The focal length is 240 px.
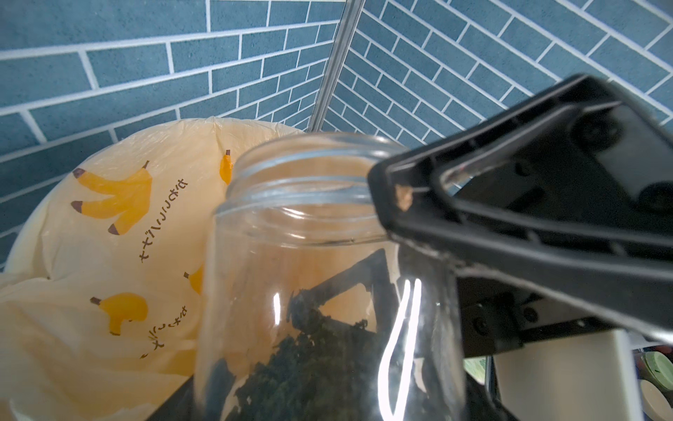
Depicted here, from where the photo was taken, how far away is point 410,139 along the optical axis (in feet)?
2.352

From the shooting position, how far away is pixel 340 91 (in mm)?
739

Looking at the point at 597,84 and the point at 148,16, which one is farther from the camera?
the point at 148,16

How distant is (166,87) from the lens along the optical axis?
32.2cm

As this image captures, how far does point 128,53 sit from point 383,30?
574 mm

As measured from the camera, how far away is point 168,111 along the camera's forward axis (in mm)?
346

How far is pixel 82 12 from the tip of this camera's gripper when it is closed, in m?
0.345

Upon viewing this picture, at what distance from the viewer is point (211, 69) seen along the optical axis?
0.365m

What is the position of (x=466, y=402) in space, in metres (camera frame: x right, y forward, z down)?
(0.041, 0.070, 0.049)

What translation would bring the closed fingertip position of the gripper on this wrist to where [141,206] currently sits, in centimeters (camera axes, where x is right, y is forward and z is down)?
(-13.9, 7.8, -6.4)

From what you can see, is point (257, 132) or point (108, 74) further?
point (108, 74)

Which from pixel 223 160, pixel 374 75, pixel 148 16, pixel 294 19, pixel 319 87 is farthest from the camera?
pixel 319 87

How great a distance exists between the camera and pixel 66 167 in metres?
0.279

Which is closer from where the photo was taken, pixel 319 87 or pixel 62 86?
pixel 62 86

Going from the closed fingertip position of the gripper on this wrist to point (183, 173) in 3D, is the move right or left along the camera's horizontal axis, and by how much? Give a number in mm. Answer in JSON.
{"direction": "left", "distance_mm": 123}

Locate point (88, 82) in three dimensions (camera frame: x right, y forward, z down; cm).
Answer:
(-25.4, 24.9, -14.2)

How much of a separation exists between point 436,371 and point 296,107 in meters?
0.711

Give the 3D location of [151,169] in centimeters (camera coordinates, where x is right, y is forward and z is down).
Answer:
(-13.6, 18.1, -4.0)

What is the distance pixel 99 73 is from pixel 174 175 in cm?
17.5

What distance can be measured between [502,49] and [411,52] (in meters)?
0.195

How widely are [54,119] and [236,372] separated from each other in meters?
0.342

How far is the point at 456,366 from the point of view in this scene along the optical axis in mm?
71

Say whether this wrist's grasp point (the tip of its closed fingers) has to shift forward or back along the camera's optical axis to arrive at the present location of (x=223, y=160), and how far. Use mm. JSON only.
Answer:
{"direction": "forward", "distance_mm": 131}

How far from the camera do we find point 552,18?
0.461m

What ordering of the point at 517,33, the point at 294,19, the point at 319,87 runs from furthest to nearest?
the point at 319,87 → the point at 517,33 → the point at 294,19

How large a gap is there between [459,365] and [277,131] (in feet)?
0.790

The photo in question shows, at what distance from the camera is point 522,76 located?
1.719 ft
